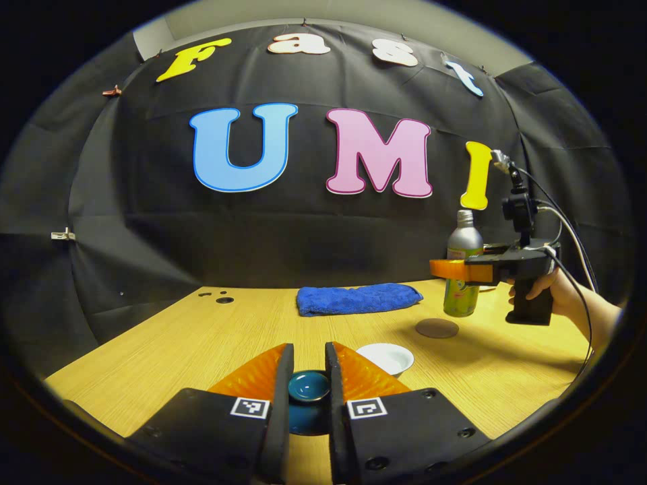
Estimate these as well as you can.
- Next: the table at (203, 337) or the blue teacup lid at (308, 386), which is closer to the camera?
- the blue teacup lid
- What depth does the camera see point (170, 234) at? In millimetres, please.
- 578 millimetres
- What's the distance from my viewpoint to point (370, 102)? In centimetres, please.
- 58 centimetres
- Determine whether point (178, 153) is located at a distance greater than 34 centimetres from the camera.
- yes
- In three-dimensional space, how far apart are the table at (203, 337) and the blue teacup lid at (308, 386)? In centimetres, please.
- 36 centimetres
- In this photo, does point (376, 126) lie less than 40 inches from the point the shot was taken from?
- yes
